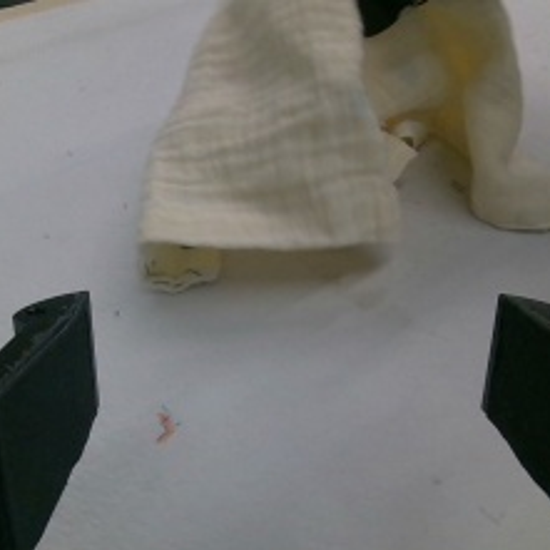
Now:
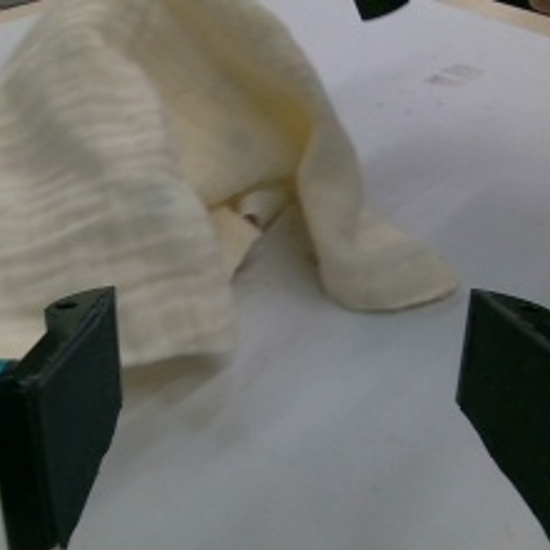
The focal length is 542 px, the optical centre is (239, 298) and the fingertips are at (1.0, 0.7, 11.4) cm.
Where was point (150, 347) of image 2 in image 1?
[342, 232]
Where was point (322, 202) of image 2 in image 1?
[486, 125]
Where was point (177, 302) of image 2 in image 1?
[365, 196]
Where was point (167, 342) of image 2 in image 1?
[356, 230]
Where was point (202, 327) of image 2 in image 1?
[382, 221]
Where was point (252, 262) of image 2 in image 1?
[403, 183]
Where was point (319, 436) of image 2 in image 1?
[473, 326]
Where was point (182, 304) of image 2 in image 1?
[369, 199]
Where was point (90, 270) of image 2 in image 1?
[296, 161]
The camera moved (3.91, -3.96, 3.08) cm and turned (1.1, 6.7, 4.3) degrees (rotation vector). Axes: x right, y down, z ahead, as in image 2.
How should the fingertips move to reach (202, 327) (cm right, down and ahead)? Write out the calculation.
Same point in image 1: (382, 221)
Lens distortion: small
With the camera's turn undone = (382, 221) rotated by (-1.1, -6.7, -4.3) degrees = (310, 225)
Parallax in x = 310 - 202 = 108 px
Pixels from centre = 310 - 239 = 71 px
Depth = (focal length * move right - pixels from centre * move ahead) / parallax = (542 * 3.91 - 71 * 3.08) / 108 = (2119.22 - 218.68) / 108 = 1900.54 / 108 = 17.6 cm
Right of the camera = (x - centre x) * depth / focal length = (202 - 239) * 17.6 / 542 = -1.2 cm
Down from the camera = (y - centre y) * depth / focal length = (327 - 298) * 17.6 / 542 = 0.9 cm
Offset = (right, down, depth) - fingertips = (-1.2, 0.9, 17.6) - (1.0, 0.7, 11.4) = (-2.2, 0.2, 6.2) cm
Between the fingers? no
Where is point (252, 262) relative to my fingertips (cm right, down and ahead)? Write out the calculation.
Same point in image 1: (403, 183)
Lens distortion: small
With the camera's turn undone = (403, 183) rotated by (-1.1, -6.7, -4.3) degrees = (327, 187)
Parallax in x = 327 - 252 = 75 px
Pixels from centre = 327 - 239 = 88 px
Depth = (focal length * move right - pixels from centre * move ahead) / parallax = (542 * 3.91 - 88 * 3.08) / 75 = (2119.22 - 271.04) / 75 = 1848.18 / 75 = 24.6 cm
Right of the camera = (x - centre x) * depth / focal length = (252 - 239) * 24.6 / 542 = 0.6 cm
Down from the camera = (y - centre y) * depth / focal length = (262 - 298) * 24.6 / 542 = -1.6 cm
Offset = (right, down, depth) - fingertips = (0.6, -1.6, 24.6) - (1.0, 0.7, 11.4) = (-0.4, -2.3, 13.2) cm
Between the fingers? no
